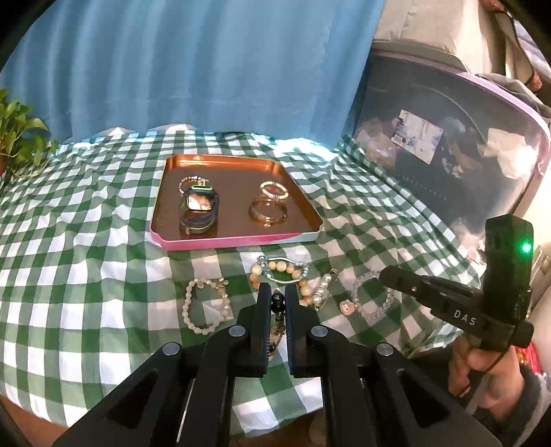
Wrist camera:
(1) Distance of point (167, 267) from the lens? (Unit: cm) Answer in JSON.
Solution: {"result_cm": 21.7}
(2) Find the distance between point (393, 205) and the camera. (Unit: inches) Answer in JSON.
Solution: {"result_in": 20.0}
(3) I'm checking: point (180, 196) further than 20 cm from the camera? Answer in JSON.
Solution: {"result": true}
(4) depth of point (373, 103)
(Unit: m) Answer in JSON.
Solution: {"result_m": 0.588}
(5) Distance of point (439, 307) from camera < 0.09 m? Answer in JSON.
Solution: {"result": false}
